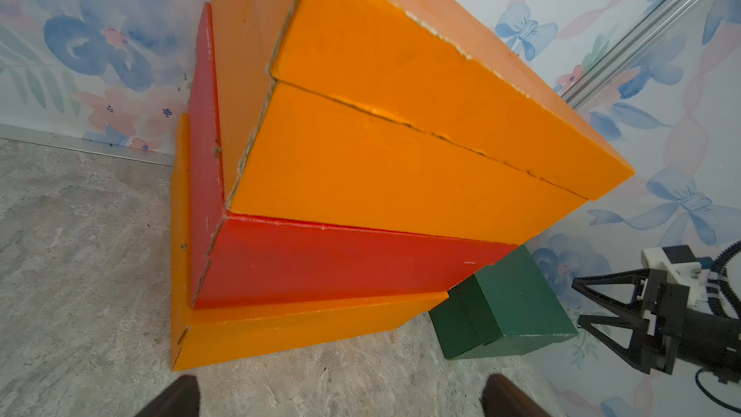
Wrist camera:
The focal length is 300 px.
Please give the horizontal and the vertical move that line up the jaws with the top orange box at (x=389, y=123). [centimeters] Right: 2.2cm, then up: 6.1cm
What depth would a depth sensor at the camera report for the green shoebox, in centimeters? 45.9cm
how far in front of the tool tip is the top orange box, along the approach
[centimeters] 8.4cm
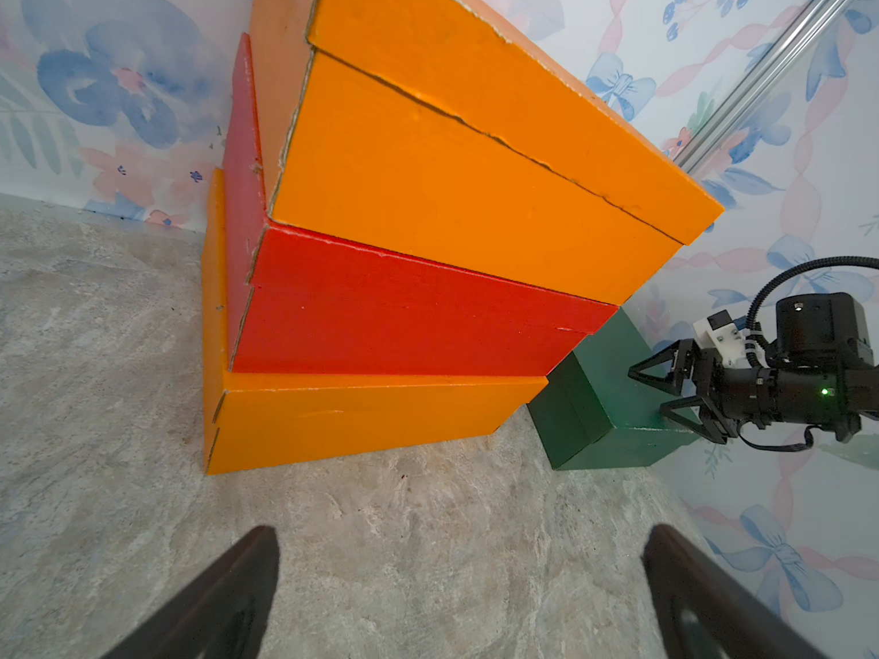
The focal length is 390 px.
Please give the horizontal and the vertical move that line up the jaws with the orange shoebox at (x=440, y=148). [centimeters] Left: 1.2cm, then up: 7.3cm
What depth would a depth sensor at the camera report for the green shoebox at (x=601, y=425), in centimeters? 49.1cm
how far in front of the tool tip is the orange shoebox at (x=440, y=148), along the approach
[centimeters] 14.7cm
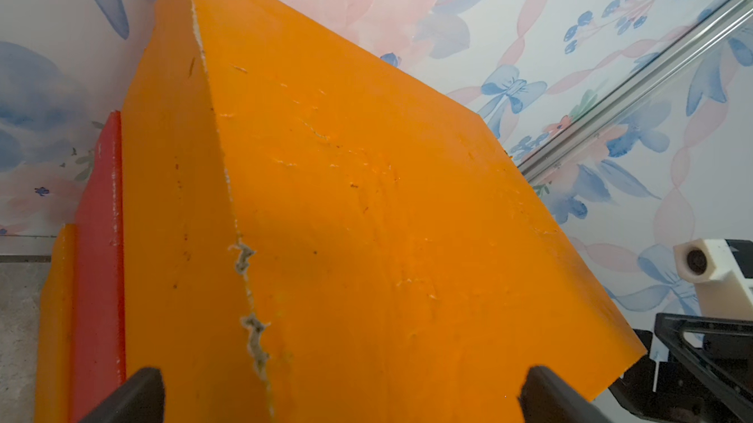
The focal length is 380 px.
What depth would a depth sensor at the camera report for the orange box at (x=359, y=277), in centimeters? 13.5cm
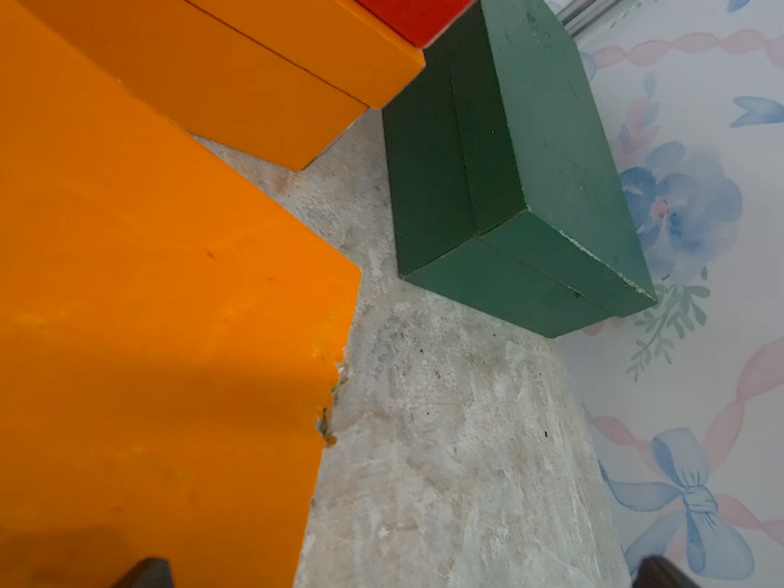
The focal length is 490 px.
What depth would a depth sensor at the camera report for the orange box at (x=39, y=324), in centimeters? 10.0cm
